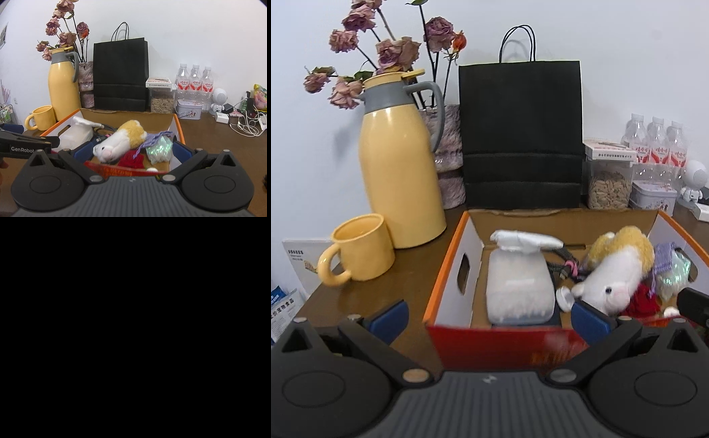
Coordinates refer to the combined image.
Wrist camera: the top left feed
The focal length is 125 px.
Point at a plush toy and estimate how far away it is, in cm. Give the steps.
Pixel: (123, 138)
Opposite edges: (112, 133), (127, 152)
Size in pixels = √((127 − 112)² + (152 − 133)²) = 24 px
Physical size ≈ 4.9 cm
Depth = focal length × physical size / size in pixels = 125 × 4.9 / 24 = 25.5 cm
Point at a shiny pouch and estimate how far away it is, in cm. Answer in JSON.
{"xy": [158, 148], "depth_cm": 25.3}
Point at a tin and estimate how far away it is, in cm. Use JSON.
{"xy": [189, 111], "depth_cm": 47.7}
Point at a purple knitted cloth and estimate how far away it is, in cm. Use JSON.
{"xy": [153, 136], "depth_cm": 26.4}
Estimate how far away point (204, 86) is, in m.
0.502
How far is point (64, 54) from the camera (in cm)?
41.9
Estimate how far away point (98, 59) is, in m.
0.529
